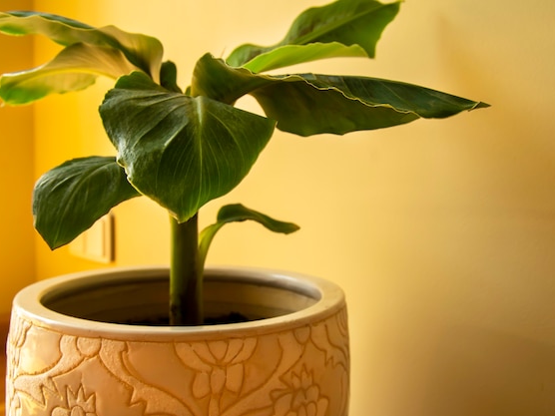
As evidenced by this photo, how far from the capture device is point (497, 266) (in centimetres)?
58

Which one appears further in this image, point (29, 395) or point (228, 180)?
point (29, 395)

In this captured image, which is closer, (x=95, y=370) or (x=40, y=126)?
(x=95, y=370)

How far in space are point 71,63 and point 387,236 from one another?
1.25 ft

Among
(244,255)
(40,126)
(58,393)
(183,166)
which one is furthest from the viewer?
(40,126)

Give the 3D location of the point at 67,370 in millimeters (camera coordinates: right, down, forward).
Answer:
(-147, 114, 409)

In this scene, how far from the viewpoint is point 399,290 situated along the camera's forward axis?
664 millimetres

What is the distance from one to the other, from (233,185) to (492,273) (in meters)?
0.34

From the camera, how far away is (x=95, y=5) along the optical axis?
110cm

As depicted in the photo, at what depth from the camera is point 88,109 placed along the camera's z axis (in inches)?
44.3

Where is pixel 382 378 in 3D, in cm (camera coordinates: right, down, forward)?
(12, 20, 69)

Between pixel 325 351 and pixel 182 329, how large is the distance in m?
0.12

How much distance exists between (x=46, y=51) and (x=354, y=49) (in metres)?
0.87

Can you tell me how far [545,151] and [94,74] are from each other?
1.57 feet

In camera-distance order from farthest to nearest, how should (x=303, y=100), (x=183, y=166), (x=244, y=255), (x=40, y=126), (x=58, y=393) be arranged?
(x=40, y=126) > (x=244, y=255) > (x=303, y=100) > (x=58, y=393) > (x=183, y=166)

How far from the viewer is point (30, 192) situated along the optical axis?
129cm

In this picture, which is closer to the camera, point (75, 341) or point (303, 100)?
point (75, 341)

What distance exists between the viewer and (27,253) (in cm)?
129

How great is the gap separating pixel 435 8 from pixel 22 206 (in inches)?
38.7

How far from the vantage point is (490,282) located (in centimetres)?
59

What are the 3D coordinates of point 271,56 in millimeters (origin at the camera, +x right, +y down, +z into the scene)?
(-5, -128, 495)

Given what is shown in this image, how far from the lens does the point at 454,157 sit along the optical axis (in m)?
0.61

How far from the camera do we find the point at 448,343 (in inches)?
24.5
